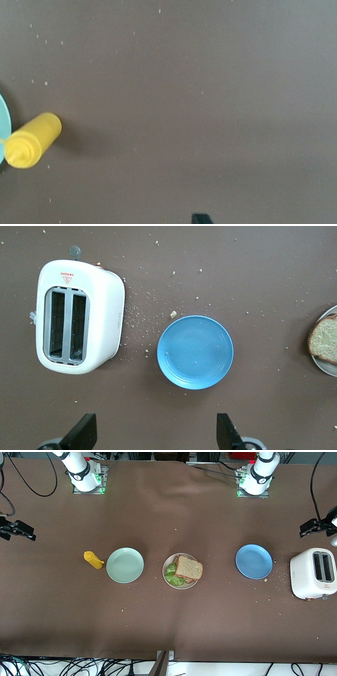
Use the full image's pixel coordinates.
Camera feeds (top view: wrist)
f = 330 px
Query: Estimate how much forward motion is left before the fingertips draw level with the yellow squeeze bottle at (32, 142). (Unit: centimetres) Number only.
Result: 25.1
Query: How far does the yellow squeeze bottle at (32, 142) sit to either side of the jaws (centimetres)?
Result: 9.5 to the left
